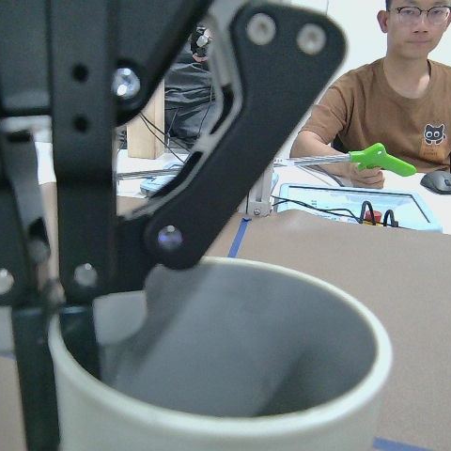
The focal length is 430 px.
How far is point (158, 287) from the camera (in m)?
0.151
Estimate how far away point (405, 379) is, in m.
0.355
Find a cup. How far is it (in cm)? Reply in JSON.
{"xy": [251, 356], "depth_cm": 15.0}
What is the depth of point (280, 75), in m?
0.091
